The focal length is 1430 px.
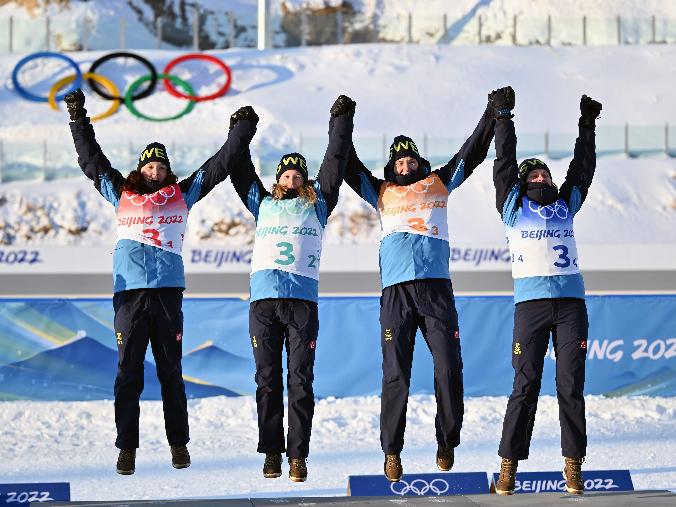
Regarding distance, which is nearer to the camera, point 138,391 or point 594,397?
point 138,391

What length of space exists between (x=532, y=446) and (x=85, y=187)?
969 inches

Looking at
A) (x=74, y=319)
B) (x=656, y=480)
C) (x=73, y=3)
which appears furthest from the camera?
(x=73, y=3)

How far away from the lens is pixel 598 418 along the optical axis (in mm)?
17591

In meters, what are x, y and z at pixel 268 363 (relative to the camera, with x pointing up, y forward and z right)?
(-0.75, 9.72, -0.47)

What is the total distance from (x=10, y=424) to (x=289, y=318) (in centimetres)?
800

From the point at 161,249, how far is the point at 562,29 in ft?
161

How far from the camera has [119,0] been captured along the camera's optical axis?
226 ft

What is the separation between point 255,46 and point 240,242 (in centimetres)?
1973

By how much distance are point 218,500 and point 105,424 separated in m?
6.92

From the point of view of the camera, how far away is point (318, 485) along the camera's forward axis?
1452 cm

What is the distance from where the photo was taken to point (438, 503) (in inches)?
401

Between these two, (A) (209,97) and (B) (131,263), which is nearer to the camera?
(B) (131,263)

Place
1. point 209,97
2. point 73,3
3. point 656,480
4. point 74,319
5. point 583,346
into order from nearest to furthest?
point 583,346
point 656,480
point 74,319
point 209,97
point 73,3

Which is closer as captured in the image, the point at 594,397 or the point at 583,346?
the point at 583,346

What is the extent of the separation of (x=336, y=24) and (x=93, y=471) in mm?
43486

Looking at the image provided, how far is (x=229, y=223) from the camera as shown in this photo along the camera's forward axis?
37.8 m

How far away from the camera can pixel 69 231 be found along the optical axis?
3778 centimetres

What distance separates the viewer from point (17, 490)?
438 inches

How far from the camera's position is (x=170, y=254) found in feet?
32.9

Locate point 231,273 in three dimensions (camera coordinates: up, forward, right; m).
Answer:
(-0.41, 28.27, -2.10)

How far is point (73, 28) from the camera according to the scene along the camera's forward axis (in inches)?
2083

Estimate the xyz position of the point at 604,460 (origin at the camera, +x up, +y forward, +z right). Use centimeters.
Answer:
(-229, 1587, 295)
